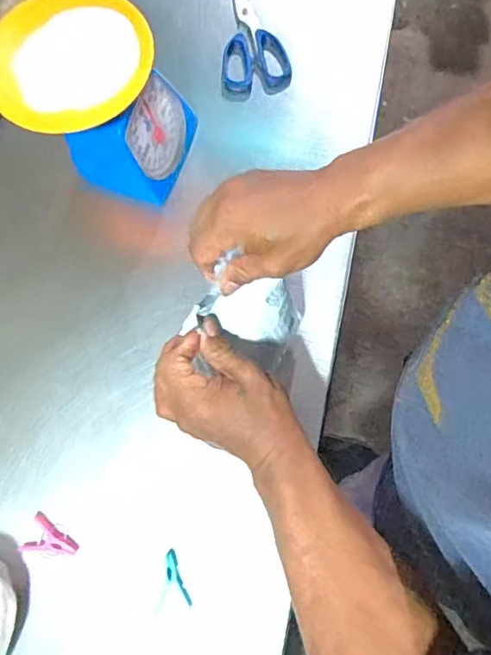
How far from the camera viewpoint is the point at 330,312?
606 mm

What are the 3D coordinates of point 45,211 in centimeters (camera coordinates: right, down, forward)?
(-26.8, -16.0, 75.8)

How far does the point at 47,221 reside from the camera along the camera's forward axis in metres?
0.760

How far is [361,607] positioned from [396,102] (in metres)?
1.488

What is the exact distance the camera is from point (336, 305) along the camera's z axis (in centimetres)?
60.9

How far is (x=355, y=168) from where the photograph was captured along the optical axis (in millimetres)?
377

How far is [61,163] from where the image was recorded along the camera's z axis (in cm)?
75.5

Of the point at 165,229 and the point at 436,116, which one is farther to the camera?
the point at 165,229

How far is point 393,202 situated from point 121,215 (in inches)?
20.96

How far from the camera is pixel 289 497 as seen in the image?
0.390m

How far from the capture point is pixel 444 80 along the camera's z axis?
152.0cm

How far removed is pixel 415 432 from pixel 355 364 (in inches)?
40.45

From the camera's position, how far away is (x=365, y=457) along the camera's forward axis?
1230 millimetres

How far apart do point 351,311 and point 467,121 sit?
105.4 cm

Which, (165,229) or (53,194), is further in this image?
(165,229)

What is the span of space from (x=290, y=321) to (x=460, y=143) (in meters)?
0.229

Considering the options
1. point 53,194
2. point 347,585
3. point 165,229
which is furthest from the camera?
point 165,229

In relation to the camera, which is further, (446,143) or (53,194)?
(53,194)

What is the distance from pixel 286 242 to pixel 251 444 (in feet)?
0.515

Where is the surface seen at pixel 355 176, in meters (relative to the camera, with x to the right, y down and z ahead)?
(0.080, -0.110, 0.373)

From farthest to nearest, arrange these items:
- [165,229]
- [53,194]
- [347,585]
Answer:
[165,229]
[53,194]
[347,585]

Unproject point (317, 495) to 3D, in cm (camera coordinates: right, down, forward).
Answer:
(5.3, 12.0, 38.4)

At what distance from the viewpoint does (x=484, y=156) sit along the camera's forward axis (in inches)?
13.43
